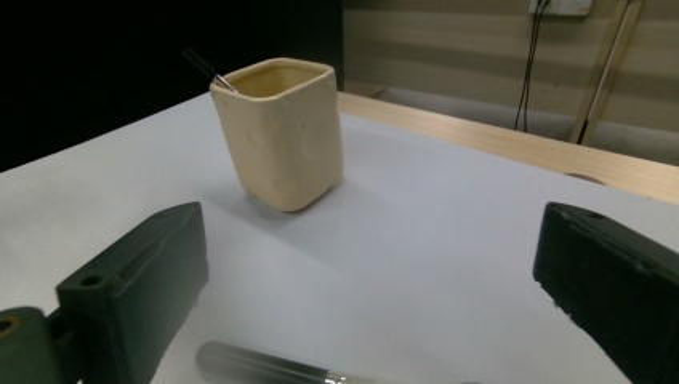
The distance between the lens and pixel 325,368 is 19 cm.
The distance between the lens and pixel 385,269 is 25 cm.
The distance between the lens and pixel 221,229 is 30 cm.
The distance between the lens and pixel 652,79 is 106 cm.
